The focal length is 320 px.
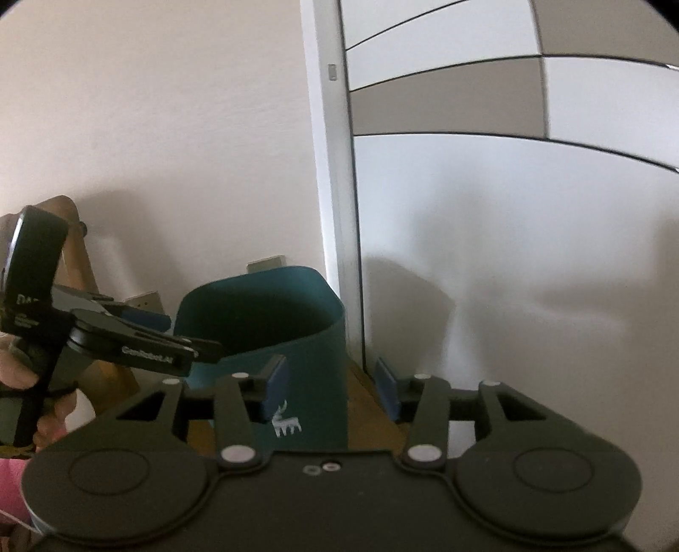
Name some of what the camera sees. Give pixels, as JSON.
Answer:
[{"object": "wooden floor", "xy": [369, 416]}]

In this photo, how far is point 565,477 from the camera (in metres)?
0.042

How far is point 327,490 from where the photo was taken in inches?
1.87

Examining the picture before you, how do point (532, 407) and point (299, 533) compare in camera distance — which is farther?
point (532, 407)

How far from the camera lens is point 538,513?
35mm

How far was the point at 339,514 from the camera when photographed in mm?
42

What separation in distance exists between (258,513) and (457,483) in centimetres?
3.5

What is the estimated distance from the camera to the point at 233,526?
0.037 metres

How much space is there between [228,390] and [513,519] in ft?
0.260

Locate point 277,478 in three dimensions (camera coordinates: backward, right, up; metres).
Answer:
(-0.050, -0.012, -0.035)

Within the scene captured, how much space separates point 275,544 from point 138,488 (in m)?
0.027

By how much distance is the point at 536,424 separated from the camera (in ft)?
0.206

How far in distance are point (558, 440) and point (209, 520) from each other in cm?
7.3

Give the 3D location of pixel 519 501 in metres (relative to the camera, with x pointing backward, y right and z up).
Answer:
(-0.039, 0.030, -0.036)

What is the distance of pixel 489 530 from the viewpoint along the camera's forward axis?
3.6 cm

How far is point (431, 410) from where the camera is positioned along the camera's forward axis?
7.7cm
